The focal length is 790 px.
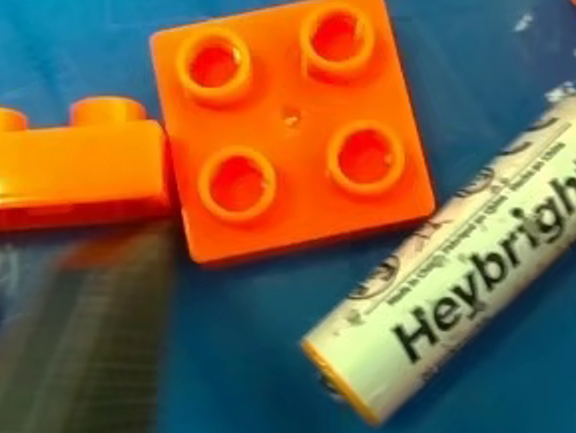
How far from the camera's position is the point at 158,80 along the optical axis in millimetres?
101

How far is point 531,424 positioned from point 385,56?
0.052 m

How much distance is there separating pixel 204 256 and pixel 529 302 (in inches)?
1.75

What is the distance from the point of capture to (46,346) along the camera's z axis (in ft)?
0.229

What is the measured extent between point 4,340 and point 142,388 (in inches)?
0.70

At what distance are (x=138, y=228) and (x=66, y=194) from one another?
1.1 centimetres

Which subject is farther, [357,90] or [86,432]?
[357,90]

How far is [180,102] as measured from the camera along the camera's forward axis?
10.1 centimetres

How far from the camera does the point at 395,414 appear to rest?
0.104 m

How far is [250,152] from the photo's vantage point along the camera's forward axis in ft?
0.317

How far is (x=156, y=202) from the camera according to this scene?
96 millimetres

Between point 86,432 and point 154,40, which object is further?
point 154,40

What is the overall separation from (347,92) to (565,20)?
0.120 feet

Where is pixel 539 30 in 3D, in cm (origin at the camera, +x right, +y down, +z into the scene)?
(3.6, -2.7, 11.2)

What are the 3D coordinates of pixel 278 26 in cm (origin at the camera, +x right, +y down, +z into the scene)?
(-0.1, -2.5, 10.3)

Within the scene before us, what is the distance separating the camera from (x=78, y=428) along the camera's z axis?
6.4 centimetres

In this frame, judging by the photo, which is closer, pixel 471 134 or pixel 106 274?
pixel 106 274

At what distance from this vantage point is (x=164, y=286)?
94 millimetres

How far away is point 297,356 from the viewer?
0.105m

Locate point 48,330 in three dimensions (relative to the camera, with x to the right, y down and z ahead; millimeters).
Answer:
(-22, 10, 72)
